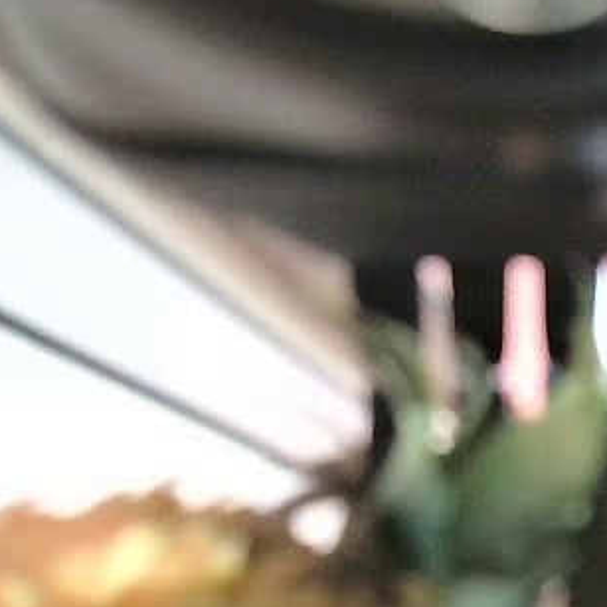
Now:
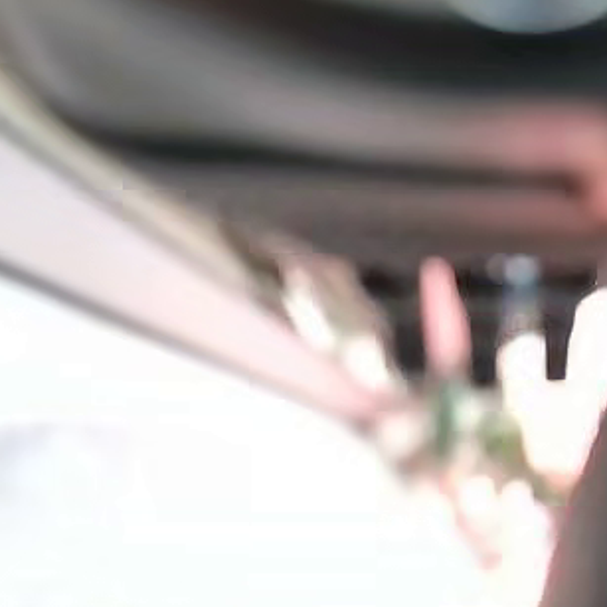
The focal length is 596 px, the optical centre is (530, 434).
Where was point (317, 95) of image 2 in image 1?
on the gripper
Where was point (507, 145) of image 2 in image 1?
moved
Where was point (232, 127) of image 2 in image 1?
on the gripper
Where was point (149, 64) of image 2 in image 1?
on the gripper
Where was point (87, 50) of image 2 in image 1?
on the gripper
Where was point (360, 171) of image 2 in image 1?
on the gripper
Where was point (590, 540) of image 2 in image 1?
on the gripper
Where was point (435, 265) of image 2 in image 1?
on the gripper
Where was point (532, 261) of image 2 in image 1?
on the gripper
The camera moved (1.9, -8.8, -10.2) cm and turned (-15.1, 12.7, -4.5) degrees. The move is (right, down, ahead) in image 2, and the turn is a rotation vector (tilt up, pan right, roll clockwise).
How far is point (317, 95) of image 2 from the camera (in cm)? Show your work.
In image 1: it moves with the camera, so can't triangulate
Estimated depth ≈ 4.9 cm
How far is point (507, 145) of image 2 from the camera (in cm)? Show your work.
In image 1: it moved, so can't triangulate
Estimated depth ≈ 5.3 cm
